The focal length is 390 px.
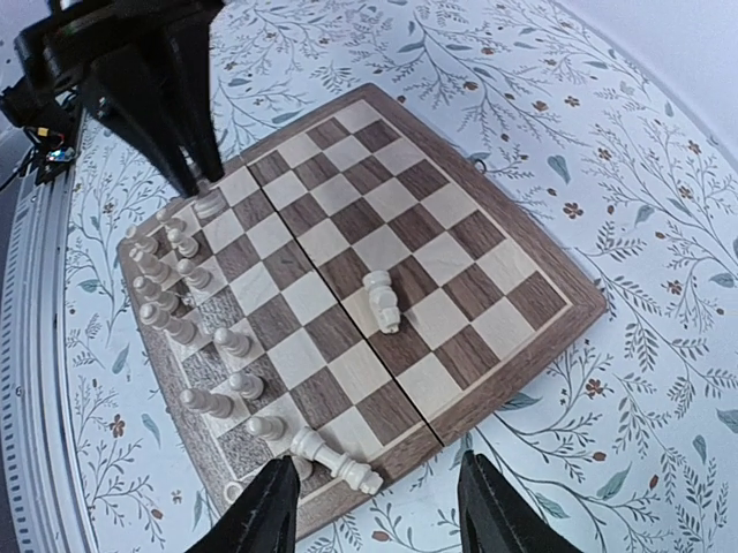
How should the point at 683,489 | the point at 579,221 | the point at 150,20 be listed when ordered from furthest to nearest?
the point at 579,221
the point at 683,489
the point at 150,20

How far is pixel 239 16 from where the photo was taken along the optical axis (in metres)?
0.511

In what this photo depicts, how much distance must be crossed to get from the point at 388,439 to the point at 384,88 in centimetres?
33.0

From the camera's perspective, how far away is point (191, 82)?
0.145 metres

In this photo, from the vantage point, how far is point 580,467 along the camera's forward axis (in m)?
0.210

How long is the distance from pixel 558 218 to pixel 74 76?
322 mm

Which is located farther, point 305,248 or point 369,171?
point 369,171

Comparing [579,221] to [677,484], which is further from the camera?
[579,221]

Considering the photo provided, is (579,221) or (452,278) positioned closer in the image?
(452,278)

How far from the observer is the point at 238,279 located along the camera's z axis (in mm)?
272

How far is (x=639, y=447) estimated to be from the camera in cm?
20.7

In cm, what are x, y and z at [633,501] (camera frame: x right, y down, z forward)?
(17.6, 15.3, 19.1)

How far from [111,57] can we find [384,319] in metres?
0.194

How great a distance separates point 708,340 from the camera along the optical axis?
8.88 inches

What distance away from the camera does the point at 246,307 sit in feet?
0.859

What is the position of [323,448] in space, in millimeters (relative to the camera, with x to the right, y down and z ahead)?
(-27, 98, 205)

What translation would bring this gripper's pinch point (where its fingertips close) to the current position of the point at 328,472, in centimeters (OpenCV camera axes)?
(-2.6, 6.4, 11.6)

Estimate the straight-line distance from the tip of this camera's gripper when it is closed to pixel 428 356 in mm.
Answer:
142

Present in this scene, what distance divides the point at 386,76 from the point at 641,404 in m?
0.384

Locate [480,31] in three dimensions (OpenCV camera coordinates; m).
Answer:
(0.134, -0.298, 0.408)

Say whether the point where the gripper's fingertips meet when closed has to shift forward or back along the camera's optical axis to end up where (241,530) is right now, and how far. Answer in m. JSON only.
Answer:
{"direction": "back", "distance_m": 0.033}

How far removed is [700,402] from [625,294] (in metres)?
0.105

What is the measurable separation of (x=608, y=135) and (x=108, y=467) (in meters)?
0.537

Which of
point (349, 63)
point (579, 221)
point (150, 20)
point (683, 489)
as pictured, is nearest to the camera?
point (150, 20)

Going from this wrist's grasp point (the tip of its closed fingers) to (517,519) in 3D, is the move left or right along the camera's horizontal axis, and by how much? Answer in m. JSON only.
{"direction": "right", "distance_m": 0.026}

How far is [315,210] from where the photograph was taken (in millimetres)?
288

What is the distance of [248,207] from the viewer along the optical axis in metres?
0.298
